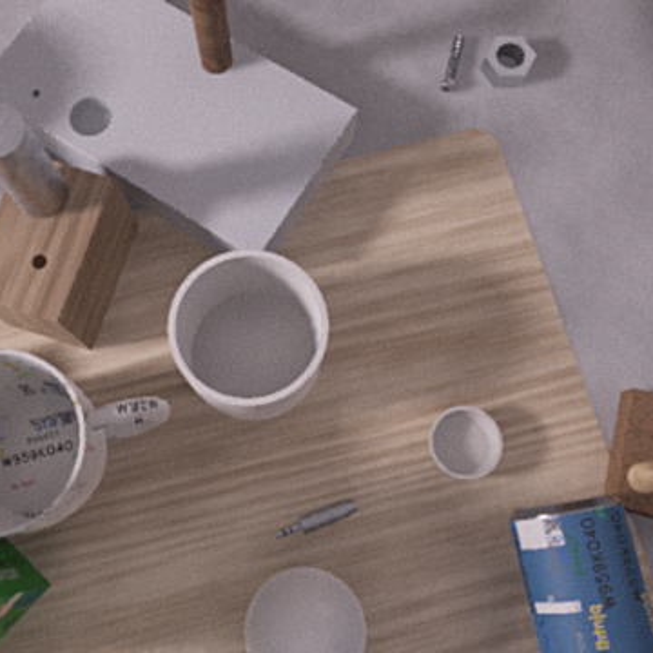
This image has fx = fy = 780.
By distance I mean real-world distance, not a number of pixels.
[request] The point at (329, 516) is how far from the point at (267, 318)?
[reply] 11.0 centimeters
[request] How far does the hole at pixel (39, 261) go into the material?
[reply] 0.7 centimeters
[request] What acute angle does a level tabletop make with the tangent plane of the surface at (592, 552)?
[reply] 3°
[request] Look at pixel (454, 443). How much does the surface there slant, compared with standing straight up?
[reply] 90°
